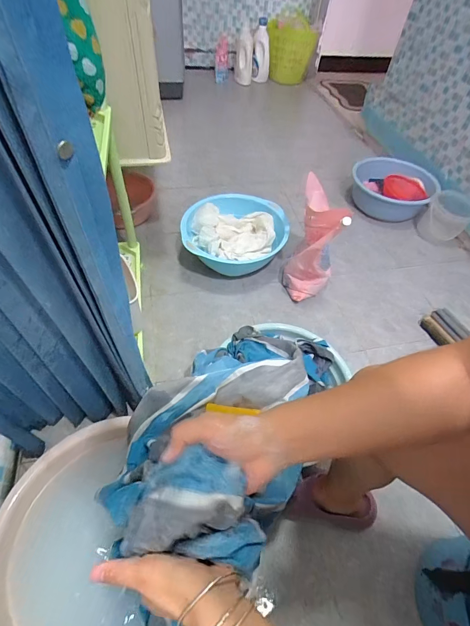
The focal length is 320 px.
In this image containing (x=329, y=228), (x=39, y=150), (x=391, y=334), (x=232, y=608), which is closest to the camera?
(x=232, y=608)

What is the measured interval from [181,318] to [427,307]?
2.670 ft

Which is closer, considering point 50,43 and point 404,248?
point 50,43

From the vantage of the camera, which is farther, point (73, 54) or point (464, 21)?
point (464, 21)

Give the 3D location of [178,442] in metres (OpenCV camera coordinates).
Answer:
(-0.051, 0.117, 0.290)

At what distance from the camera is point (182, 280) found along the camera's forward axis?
3.542 feet

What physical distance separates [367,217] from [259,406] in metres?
1.069

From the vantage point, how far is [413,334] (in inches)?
39.49

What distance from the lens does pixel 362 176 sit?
1.444 m

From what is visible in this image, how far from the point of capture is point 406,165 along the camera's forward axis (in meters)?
1.373

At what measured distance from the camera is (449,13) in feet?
3.644

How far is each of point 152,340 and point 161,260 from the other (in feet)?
1.109

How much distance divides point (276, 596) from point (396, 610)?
0.761ft

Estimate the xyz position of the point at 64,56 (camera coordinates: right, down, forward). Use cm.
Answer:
(-14.9, -22.4, 28.1)

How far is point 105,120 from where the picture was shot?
72.1cm

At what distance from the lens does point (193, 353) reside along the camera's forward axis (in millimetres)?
905

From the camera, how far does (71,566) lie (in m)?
0.527

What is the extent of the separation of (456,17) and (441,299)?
3.165ft

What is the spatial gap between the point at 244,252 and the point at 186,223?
0.706ft

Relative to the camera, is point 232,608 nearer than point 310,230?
Yes

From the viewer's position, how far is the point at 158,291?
1.035 m

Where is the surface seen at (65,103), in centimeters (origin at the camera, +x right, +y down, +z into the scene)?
(-15.4, -19.0, 29.1)

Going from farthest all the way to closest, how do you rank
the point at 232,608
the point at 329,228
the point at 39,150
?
the point at 329,228
the point at 39,150
the point at 232,608
